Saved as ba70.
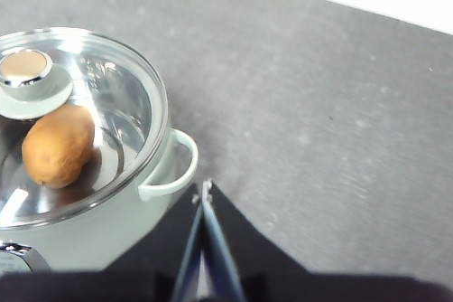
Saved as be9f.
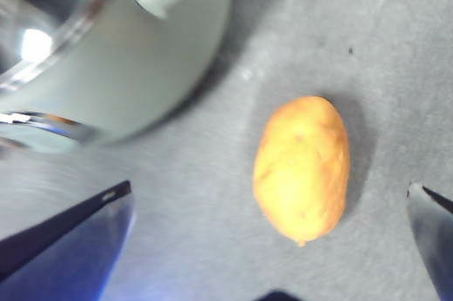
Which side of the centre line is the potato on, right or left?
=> Right
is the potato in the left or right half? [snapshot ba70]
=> Left
